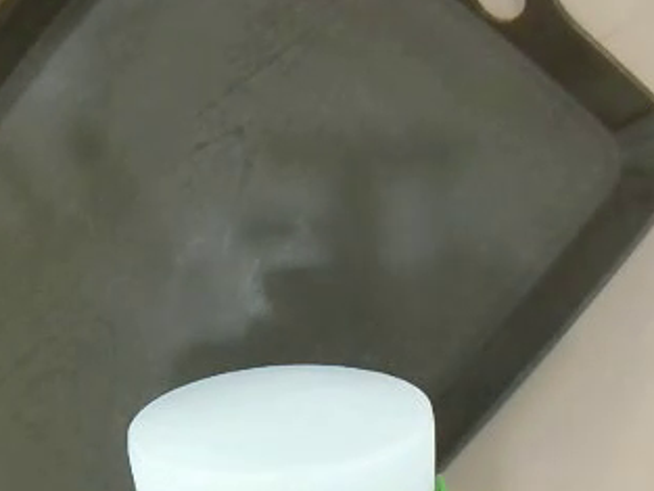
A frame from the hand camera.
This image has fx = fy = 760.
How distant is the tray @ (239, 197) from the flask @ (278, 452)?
0.226 meters

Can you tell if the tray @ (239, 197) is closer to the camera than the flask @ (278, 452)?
no

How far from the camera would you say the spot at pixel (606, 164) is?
0.326 meters

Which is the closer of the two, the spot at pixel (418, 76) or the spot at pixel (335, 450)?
the spot at pixel (335, 450)

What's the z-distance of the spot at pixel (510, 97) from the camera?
0.328 meters

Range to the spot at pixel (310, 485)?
0.107 meters

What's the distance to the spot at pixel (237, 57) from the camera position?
0.332 meters

